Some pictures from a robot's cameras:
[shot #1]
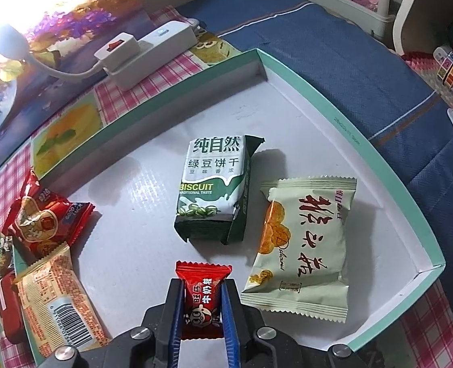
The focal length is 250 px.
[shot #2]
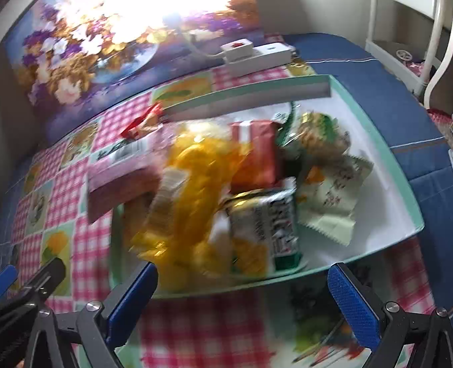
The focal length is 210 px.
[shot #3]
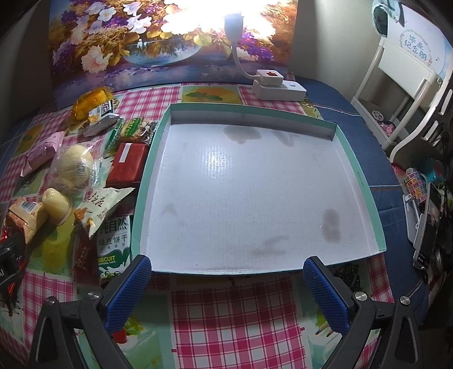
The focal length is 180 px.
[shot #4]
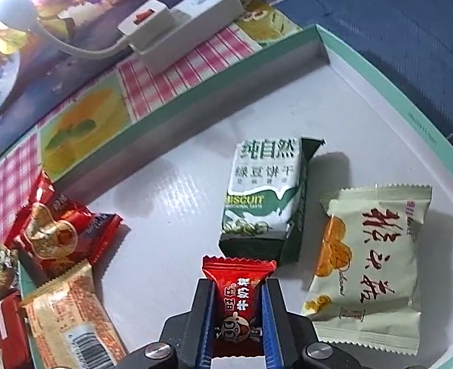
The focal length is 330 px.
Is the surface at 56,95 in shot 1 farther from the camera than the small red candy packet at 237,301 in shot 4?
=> yes
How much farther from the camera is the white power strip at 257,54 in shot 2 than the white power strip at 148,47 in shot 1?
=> 4.8 centimeters
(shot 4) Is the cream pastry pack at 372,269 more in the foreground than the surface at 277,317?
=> no
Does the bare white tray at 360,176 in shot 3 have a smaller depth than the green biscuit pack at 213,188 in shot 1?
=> no
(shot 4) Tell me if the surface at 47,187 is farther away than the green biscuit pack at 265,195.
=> yes
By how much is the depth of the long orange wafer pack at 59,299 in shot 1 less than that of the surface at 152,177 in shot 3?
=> 6.9 centimeters
